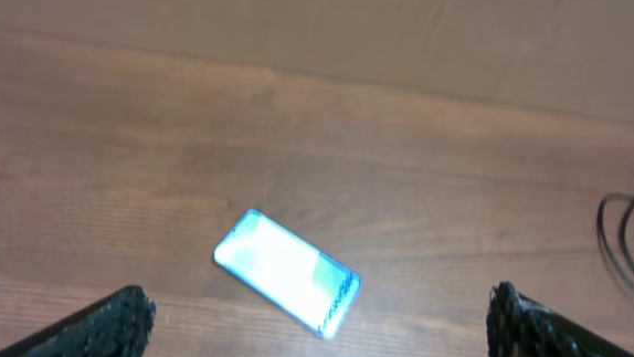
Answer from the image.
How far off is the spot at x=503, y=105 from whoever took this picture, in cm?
61.5 centimetres

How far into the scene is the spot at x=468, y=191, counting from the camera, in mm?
503 millimetres

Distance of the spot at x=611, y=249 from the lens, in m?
0.481 metres

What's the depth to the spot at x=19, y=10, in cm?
54.6 centimetres

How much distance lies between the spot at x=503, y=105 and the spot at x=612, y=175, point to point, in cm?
20.0 centimetres

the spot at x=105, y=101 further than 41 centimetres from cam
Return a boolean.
true

